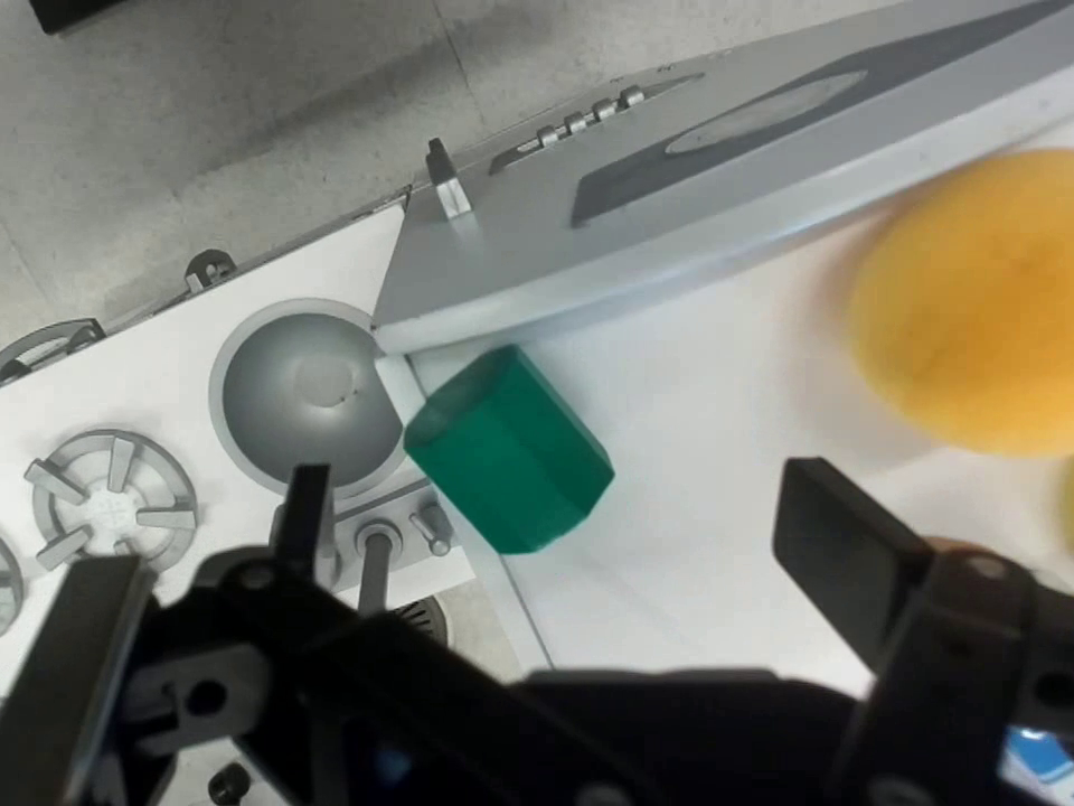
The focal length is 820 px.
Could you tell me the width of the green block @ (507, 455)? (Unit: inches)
My estimate is 2.0 inches.
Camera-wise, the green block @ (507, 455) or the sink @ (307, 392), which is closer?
The green block is in front.
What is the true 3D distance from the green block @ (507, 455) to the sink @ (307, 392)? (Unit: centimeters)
I get 46.9 centimeters.
